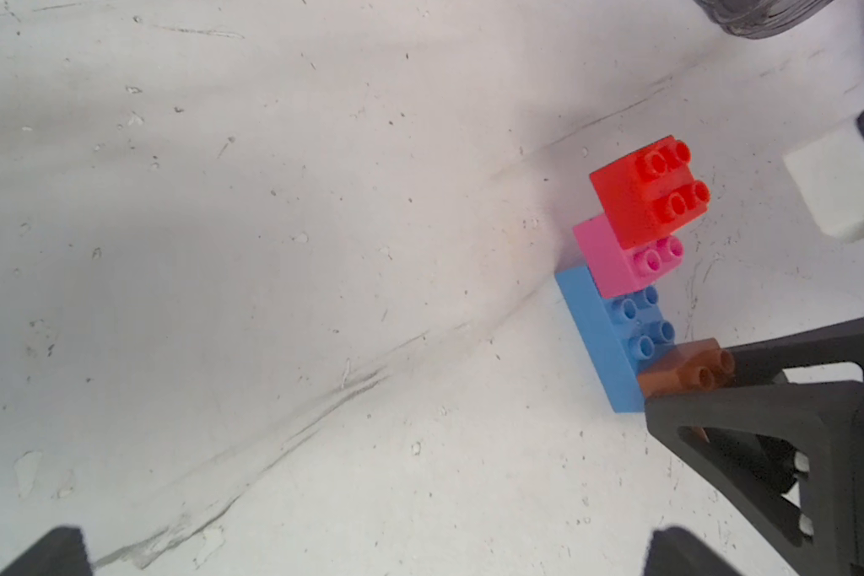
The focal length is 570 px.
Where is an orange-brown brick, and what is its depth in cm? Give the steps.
Location: (694, 367)
Edge pixels: (638, 376), (733, 360)
Span in pixels = √((733 - 638)² + (376 - 360)²) = 96 px
Actual span ≈ 3.9 cm
Depth = focal length × actual span / span in pixels = 570 × 3.9 / 96 = 23.2 cm
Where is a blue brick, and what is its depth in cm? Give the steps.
Location: (627, 336)
Edge pixels: (586, 348), (661, 315)
Span in pixels = √((661 - 586)² + (348 - 315)²) = 82 px
Actual span ≈ 3.5 cm
Depth = focal length × actual span / span in pixels = 570 × 3.5 / 82 = 24.3 cm
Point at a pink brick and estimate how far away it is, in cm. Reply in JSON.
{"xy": [621, 269], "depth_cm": 22.6}
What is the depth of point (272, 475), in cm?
18.5
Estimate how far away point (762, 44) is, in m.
0.390
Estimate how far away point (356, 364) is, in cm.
20.7
